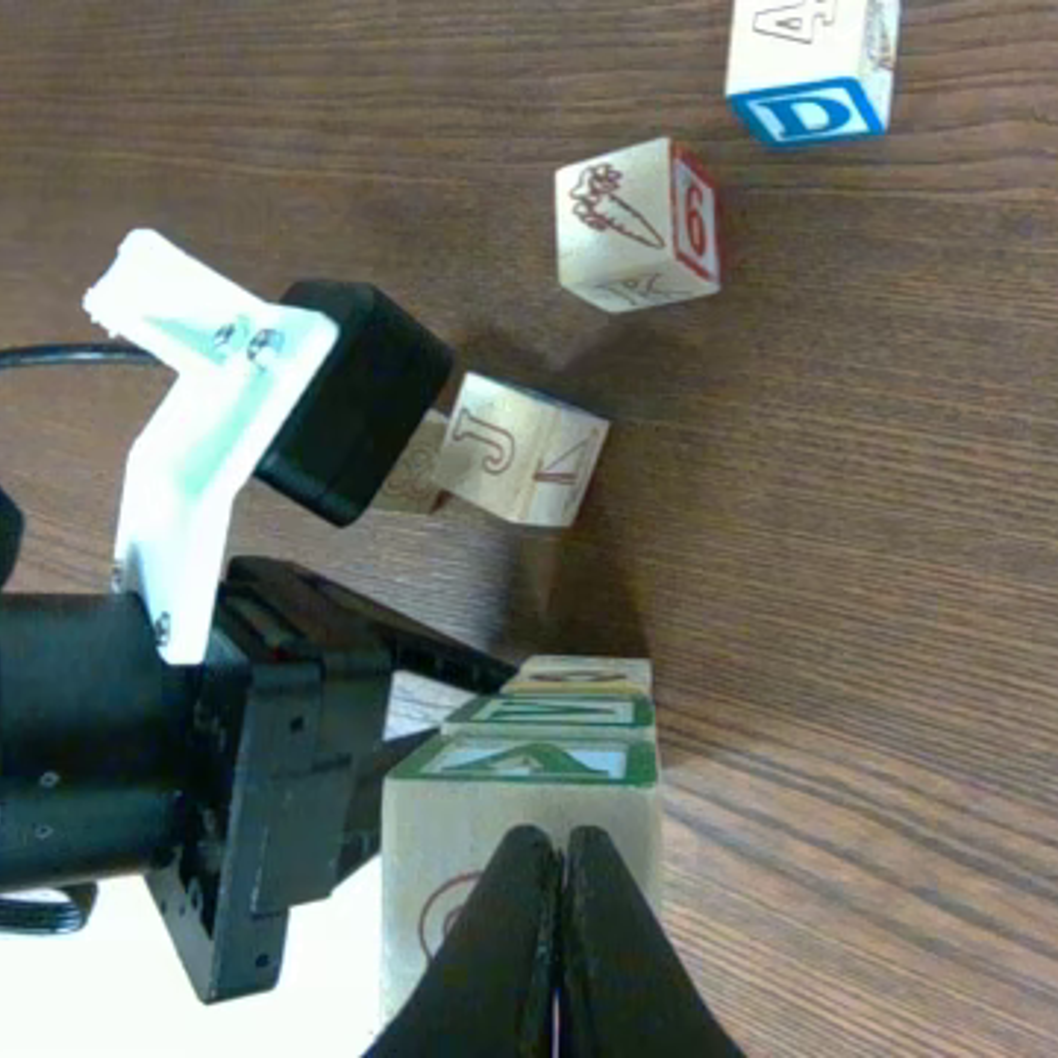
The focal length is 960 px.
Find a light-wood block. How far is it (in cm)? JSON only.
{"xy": [518, 456], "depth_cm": 23.5}
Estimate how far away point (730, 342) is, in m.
0.240
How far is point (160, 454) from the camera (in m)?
0.187
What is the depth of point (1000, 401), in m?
0.207
